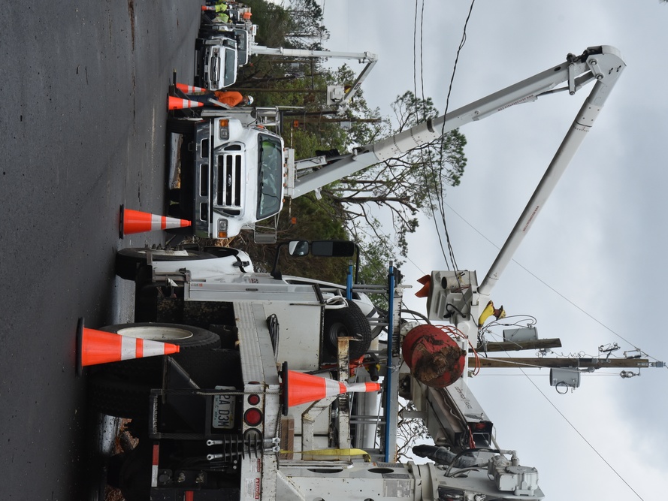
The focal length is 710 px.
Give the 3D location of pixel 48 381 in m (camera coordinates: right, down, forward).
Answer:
(-2.27, 1.04, 5.74)

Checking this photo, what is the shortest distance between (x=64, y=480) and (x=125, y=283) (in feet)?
13.6

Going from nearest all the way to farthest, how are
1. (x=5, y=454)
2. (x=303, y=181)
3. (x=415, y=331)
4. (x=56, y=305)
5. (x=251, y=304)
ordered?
(x=5, y=454) < (x=56, y=305) < (x=251, y=304) < (x=415, y=331) < (x=303, y=181)

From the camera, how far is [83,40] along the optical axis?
7.51m

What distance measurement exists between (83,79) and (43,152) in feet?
6.02

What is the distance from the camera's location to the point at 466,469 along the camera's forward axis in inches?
293

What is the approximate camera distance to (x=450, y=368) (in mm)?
9845

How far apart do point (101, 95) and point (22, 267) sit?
3656 millimetres

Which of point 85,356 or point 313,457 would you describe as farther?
point 313,457

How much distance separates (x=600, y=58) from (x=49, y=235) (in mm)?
8950

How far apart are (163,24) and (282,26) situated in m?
29.2

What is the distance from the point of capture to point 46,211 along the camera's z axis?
6.07 m

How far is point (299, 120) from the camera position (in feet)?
116

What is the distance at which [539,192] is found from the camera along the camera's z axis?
11764 millimetres

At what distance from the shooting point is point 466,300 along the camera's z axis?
11686 millimetres

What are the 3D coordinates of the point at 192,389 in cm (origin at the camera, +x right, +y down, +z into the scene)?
(-119, 117, 605)

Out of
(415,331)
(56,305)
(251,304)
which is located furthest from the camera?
(415,331)

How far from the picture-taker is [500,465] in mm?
7401

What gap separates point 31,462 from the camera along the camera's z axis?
537 cm

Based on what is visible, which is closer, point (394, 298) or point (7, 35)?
point (7, 35)

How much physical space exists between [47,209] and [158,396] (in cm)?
185

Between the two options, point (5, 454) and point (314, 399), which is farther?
point (314, 399)

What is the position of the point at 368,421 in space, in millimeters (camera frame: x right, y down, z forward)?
(507, 2497, 10445)
